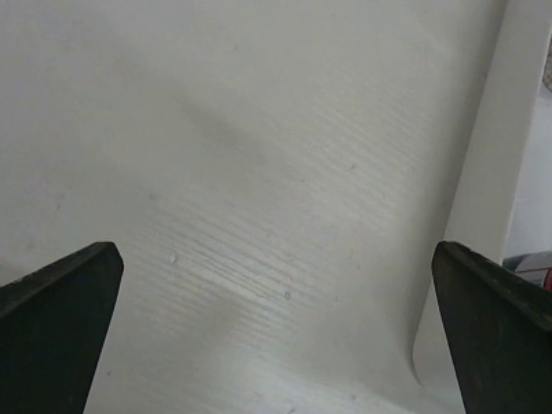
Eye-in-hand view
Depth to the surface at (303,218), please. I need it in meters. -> About 0.234 m.
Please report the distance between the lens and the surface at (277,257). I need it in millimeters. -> It's about 225 mm away.
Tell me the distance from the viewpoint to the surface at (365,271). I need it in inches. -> Close to 9.5 in.
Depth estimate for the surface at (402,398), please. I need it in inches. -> Somewhere near 9.2 in.
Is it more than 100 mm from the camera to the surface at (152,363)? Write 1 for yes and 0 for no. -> 1
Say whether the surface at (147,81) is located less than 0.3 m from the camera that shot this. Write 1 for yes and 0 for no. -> 1
